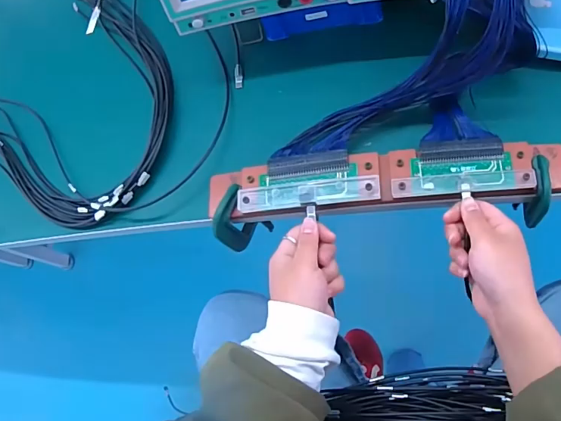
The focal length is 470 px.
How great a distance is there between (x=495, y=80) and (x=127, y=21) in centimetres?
50.5

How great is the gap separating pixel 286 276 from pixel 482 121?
9.59 inches

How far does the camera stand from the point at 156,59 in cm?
57.5

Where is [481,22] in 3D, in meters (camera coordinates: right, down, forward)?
(0.170, -0.172, 0.361)

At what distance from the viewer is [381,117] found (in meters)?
0.461

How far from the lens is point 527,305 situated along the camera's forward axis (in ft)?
1.097

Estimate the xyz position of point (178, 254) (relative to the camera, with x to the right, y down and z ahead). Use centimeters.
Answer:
(-29.4, 11.8, 129.6)

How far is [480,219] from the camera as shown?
0.383 meters

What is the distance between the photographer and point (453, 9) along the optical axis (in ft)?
1.142

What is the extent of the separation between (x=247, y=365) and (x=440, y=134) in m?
0.282

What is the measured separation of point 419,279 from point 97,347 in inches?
43.76

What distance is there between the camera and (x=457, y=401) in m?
0.442

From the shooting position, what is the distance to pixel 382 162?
17.39 inches

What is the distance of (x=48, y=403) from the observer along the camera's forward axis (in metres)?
1.577

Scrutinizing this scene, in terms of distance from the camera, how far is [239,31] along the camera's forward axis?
55.2 centimetres

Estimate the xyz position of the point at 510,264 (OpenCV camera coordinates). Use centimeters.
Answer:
(18.7, 4.3, 34.5)

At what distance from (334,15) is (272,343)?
1.200 ft
